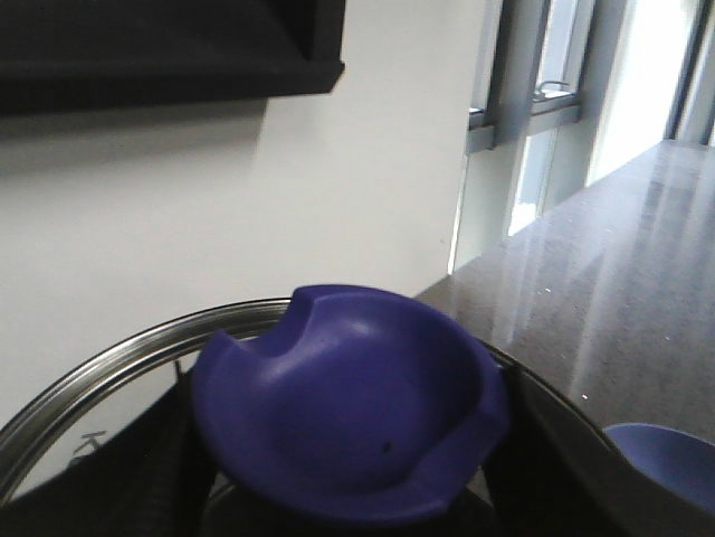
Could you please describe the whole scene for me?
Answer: A blue-violet, dished piece is in front of the camera between dark gripper fingers, with a curved metallic rim behind it. A dark speckled countertop stretches off to the right, where part of another blue, rounded item is visible. There is a pale surface with a black, ledge-like shape at the upper left, and bright framed openings at the top right.
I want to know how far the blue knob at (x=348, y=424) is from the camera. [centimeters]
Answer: 11.4
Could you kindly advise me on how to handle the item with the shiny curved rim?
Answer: Please hold it firmly by its knob and keep it level while moving it, so that it doesn't slip or knock against anything.
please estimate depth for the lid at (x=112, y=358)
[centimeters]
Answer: 18.3
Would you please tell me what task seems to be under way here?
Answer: The gripper seems to be handling a pot lid by its knob.
